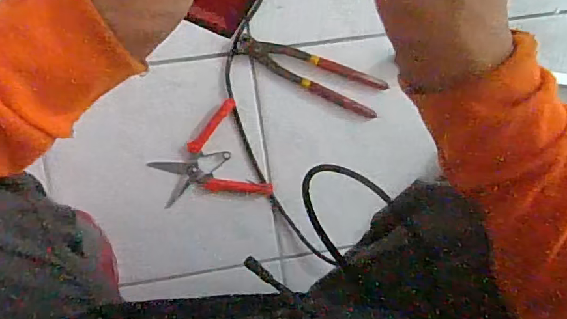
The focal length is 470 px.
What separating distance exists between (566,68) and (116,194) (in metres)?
0.838

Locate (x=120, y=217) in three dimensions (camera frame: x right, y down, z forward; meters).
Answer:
(-0.234, 0.083, 0.672)

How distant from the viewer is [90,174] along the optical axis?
653mm

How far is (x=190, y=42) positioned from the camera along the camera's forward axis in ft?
2.216

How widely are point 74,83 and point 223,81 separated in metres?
0.484

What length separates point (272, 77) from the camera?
667 mm

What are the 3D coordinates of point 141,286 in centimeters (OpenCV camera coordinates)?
(-19.4, 17.3, 64.2)

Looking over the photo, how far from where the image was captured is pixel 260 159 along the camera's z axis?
2.179ft

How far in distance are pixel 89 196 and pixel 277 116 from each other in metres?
0.287

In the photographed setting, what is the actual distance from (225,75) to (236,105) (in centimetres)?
5.1

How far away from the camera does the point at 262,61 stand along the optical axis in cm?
66.1

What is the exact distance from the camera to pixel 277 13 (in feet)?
2.178

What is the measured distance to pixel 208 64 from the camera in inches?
26.48

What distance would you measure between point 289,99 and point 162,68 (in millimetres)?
185

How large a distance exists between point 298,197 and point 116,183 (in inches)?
10.33

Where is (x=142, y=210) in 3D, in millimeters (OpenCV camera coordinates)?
(-205, 74, 680)

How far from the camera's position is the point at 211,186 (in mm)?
656

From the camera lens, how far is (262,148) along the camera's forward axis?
2.184 ft
